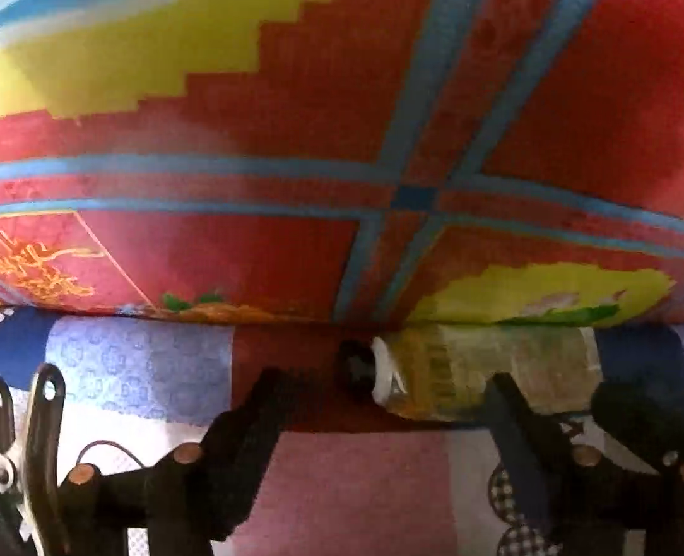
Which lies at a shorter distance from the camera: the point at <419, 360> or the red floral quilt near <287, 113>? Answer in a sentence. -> The red floral quilt near <287, 113> sits closer.
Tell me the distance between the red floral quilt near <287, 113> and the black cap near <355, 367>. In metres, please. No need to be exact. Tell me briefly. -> About 0.08 m.
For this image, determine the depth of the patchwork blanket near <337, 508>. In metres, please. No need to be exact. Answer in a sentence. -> The patchwork blanket near <337, 508> sits about 0.11 m away.
